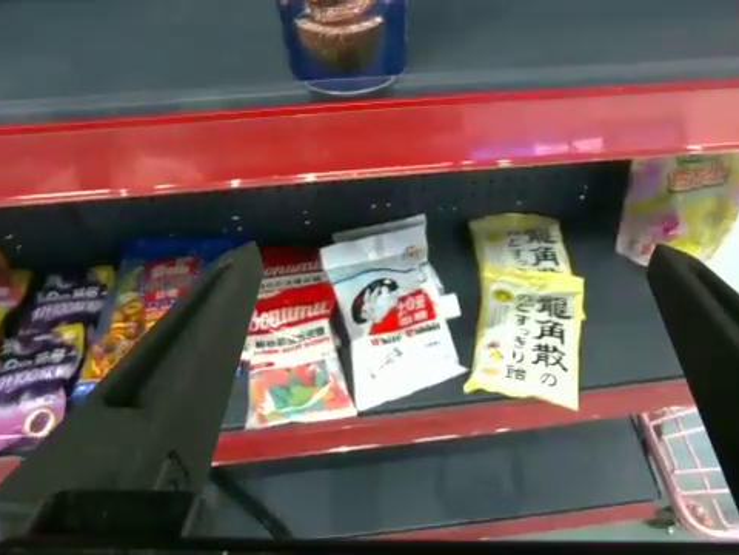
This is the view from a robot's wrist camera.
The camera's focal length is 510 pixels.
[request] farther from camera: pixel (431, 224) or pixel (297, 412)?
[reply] Pixel (431, 224)
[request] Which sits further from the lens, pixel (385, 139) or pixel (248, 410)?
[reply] Pixel (248, 410)
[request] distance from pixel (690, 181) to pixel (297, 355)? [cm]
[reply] Around 54.4 centimeters
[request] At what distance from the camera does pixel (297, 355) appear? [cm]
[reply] Around 61.3 centimeters
